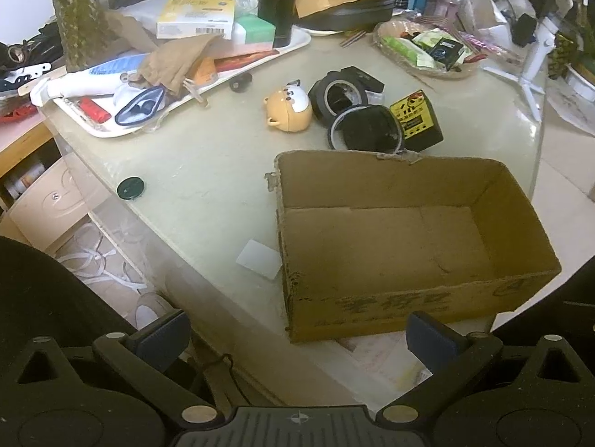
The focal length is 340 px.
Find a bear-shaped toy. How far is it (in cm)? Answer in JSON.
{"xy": [288, 107], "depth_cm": 37.6}
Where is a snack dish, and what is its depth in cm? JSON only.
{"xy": [428, 49], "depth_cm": 58.2}
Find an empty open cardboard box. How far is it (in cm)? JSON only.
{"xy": [393, 251], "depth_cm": 31.3}
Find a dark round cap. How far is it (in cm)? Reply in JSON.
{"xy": [131, 188], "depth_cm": 32.9}
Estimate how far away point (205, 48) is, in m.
0.389
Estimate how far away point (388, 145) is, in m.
0.364
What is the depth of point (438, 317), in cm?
25.3
